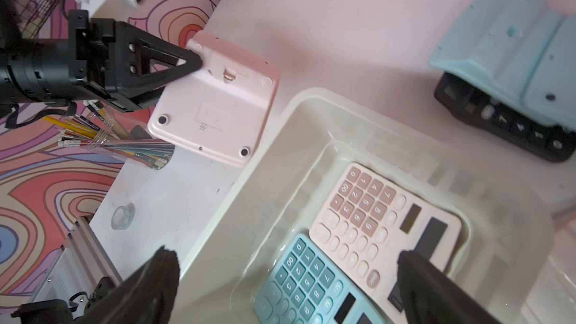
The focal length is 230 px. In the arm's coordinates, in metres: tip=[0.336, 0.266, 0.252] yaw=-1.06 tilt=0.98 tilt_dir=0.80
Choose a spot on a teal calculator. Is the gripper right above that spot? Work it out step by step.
Teal calculator: at (305, 283)
Spot straight below the gripper: (363, 258)
Offset right in the image: about -0.073 m
Offset up in the image: about -0.027 m
Image right, in the arm's axes = (cos(yaw), sin(yaw)) = (cos(-1.06), sin(-1.06)) = (0.489, -0.872)
Image up, in the arm's axes = (-sin(yaw), cos(yaw)) = (0.872, 0.489)
Move = offset right * image right + offset up * image up = -0.073 * (0.489, -0.872) + (-0.027) * (0.872, 0.489) = (-0.059, 0.050) m
Target = tip + move = (0.336, 0.266) + (-0.059, 0.050) = (0.277, 0.316) m
Distance to move = sqrt((-0.059)^2 + 0.050^2) = 0.077 m
Lined up (within 0.02 m)? 0.077 >= 0.02, so no
